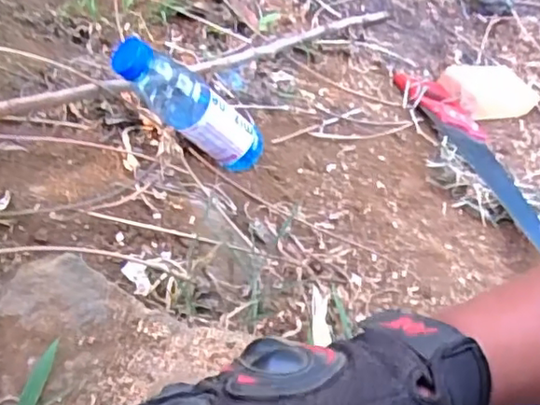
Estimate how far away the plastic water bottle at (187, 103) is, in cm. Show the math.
Endpoints: (116, 46), (256, 163)
True size ≈ 20.7 cm
Size in the image = √((256 - 116)² + (163 - 46)²) = 182 px
Focal length ≈ 620 px
Depth = focal length · true size / size in the image = 620 · 20.7 / 182 = 70.5 cm
